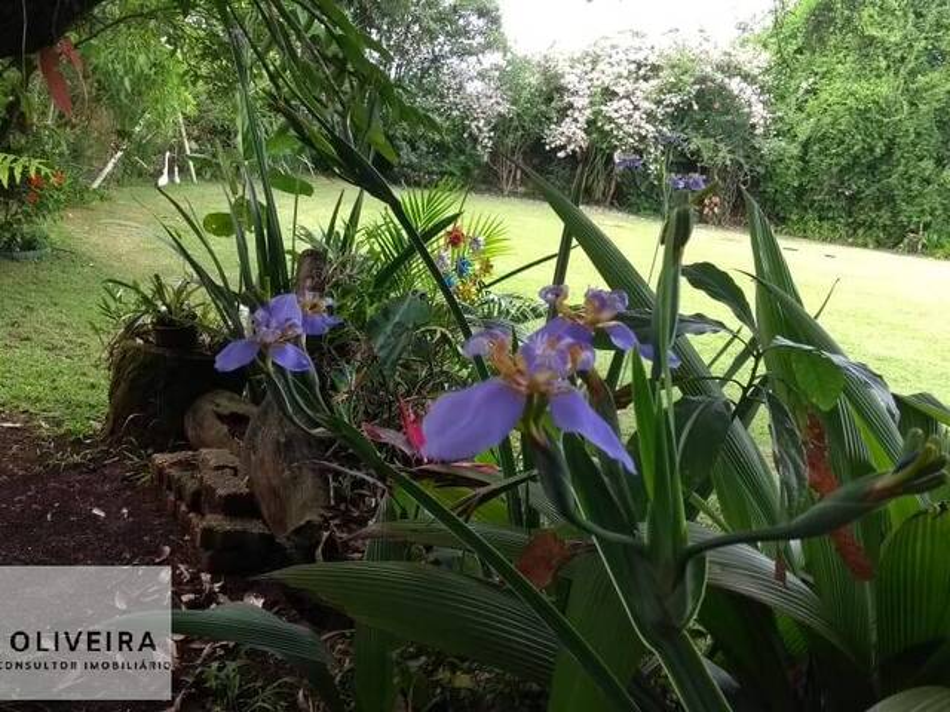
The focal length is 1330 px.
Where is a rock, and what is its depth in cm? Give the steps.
Pixel: (287, 478)
Endpoints: (264, 401), (310, 558)
Apparent size = √((310 - 264)² + (558 - 401)²) = 164 px
Real size ≈ 35.9 cm
Depth = focal length · real size / apparent size = 1330 · 35.9 / 164 = 291.1 cm
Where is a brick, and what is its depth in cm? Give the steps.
Pixel: (241, 561)
Endpoints: (201, 561), (288, 561)
Apparent size = 288 - 201 = 87 px
Real size ≈ 19.0 cm
Depth = focal length · real size / apparent size = 1330 · 19.0 / 87 = 290.5 cm
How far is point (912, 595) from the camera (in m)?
1.916
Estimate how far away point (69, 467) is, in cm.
348.4
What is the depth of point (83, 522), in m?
3.125
